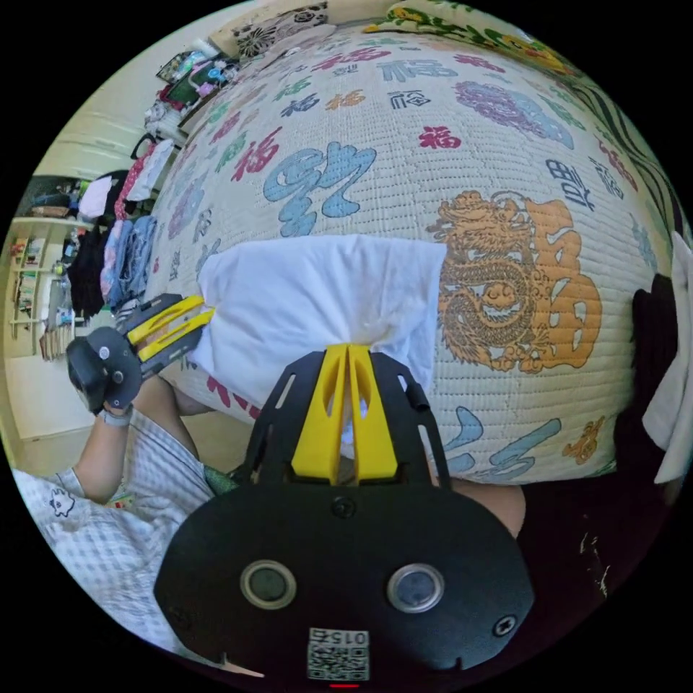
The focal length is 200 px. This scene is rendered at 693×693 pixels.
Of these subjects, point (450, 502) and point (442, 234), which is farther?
point (442, 234)

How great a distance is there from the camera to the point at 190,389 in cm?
26.2

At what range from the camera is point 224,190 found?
210mm

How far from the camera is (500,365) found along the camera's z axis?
0.112 meters

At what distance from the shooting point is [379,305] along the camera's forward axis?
0.421 feet

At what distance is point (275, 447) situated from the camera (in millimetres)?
64

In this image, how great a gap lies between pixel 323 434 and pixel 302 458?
0.012 metres

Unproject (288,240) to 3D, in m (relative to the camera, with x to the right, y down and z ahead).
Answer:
(-0.045, -0.085, 0.138)

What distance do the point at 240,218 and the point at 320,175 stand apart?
0.114 m

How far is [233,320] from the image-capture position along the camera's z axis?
16.1 centimetres

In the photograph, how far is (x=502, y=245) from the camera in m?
0.105

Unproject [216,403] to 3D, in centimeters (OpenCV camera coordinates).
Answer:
(-18.1, 7.3, 24.0)

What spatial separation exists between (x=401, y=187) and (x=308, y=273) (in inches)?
4.15

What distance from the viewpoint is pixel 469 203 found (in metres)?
0.110

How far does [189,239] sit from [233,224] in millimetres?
135

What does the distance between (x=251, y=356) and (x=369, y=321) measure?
0.100m

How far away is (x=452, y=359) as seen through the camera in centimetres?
12.5

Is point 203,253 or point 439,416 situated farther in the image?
point 203,253

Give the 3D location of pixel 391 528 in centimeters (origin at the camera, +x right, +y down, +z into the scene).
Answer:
(1.1, 4.5, 3.9)

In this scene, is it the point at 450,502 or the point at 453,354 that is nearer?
the point at 450,502

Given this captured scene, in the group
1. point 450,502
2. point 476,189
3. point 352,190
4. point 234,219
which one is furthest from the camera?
point 234,219

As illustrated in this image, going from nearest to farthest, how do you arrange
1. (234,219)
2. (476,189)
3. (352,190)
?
(476,189) → (352,190) → (234,219)

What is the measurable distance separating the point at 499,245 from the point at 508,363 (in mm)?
82
